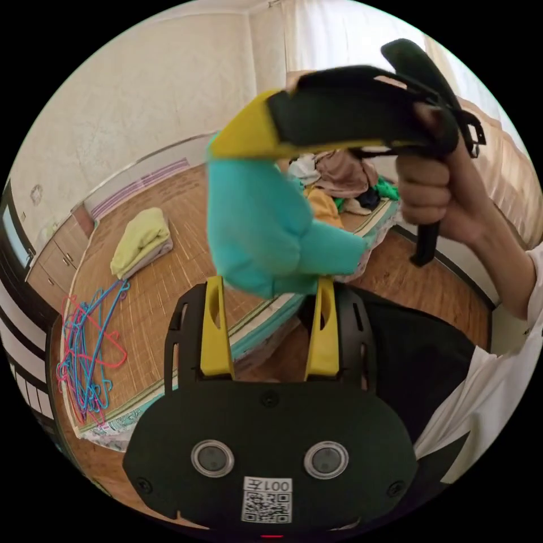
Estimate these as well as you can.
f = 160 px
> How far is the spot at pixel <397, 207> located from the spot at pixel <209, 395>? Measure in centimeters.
114.4 cm
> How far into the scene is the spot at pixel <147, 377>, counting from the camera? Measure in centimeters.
23.2 cm
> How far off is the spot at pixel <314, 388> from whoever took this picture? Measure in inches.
1.9 in
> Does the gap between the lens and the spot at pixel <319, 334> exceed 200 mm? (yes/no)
no
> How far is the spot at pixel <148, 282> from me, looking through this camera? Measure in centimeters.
39.9 cm
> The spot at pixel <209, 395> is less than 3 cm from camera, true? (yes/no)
no
